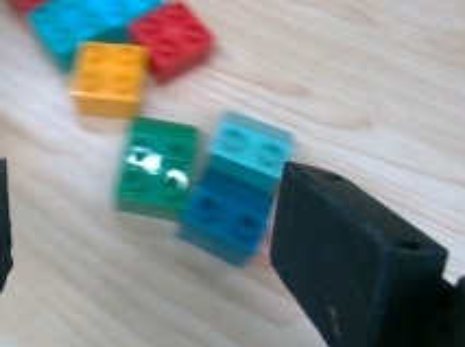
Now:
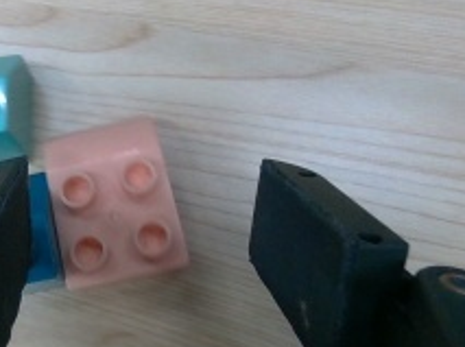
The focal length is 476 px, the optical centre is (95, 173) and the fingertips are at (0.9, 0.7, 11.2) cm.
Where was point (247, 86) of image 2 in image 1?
[434, 182]
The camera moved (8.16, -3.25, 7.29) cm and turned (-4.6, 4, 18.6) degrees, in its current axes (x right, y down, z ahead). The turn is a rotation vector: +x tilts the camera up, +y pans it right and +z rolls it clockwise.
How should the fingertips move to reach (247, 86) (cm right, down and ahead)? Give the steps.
Match in image 1: (434, 182)
Lens distortion: small
With the camera's turn undone = (434, 182) rotated by (4.6, -4, -18.6) degrees = (370, 45)
Parallax in x = 370 - 247 = 123 px
Pixels from centre = 370 - 95 = 275 px
Depth = (focal length * move right - pixels from centre * move ahead) / parallax = (476 * 8.16 - 275 * 7.29) / 123 = (3884.16 - 2004.75) / 123 = 1879.41 / 123 = 15.3 cm
Right of the camera = (x - centre x) * depth / focal length = (247 - 95) * 15.3 / 476 = 4.9 cm
Down from the camera = (y - centre y) * depth / focal length = (86 - 173) * 15.3 / 476 = -2.8 cm
From the fingertips = (right, down, depth) - fingertips = (4.9, -2.8, 15.3) - (0.9, 0.7, 11.2) = (4.0, -3.5, 4.1) cm
Between the fingers? no
